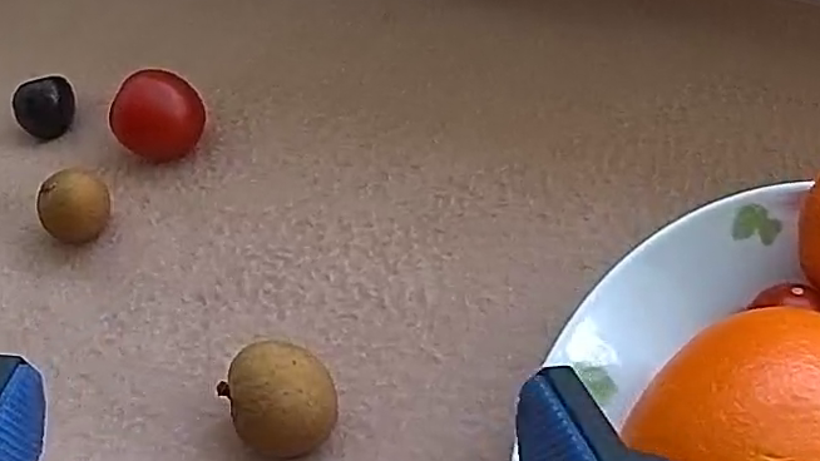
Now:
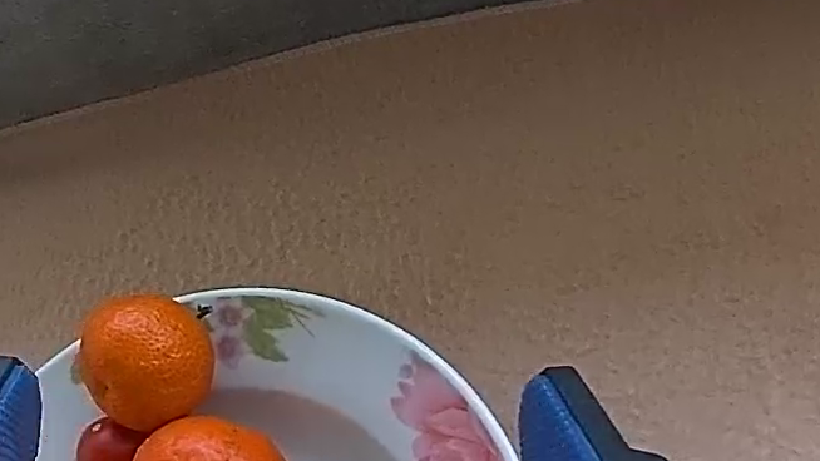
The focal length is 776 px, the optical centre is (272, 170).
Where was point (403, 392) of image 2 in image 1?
out of view
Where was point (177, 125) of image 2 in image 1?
[731, 23]
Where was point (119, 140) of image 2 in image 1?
[660, 12]
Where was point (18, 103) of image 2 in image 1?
out of view
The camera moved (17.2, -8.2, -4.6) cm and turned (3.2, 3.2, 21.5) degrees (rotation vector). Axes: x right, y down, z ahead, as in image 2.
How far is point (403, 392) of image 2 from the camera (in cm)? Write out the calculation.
Match in image 1: out of view, so can't triangulate
Estimated depth ≈ 18.3 cm
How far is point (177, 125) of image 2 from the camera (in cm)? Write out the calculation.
Match in image 1: (731, 23)
Lens distortion: too large to triangulate
Estimated depth ≈ 31.8 cm
